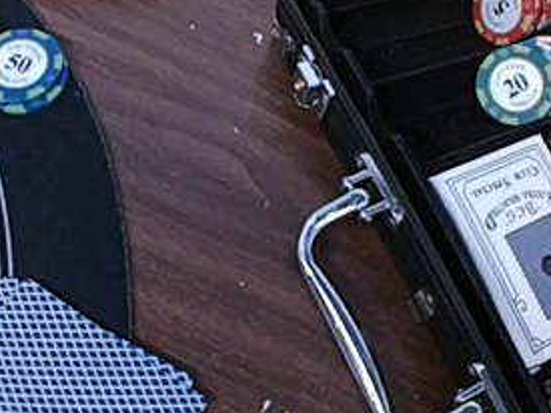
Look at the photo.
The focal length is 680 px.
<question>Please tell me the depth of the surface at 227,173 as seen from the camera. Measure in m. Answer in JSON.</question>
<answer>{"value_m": 0.291}</answer>
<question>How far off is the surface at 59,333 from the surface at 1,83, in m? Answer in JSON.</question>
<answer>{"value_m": 0.114}</answer>
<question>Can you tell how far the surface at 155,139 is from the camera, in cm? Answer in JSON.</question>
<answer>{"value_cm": 29.1}</answer>
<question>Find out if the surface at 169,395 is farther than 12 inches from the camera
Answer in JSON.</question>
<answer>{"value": false}</answer>
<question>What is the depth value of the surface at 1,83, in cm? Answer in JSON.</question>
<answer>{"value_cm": 27.9}</answer>
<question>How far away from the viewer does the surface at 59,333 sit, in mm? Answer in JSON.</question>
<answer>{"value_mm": 246}</answer>
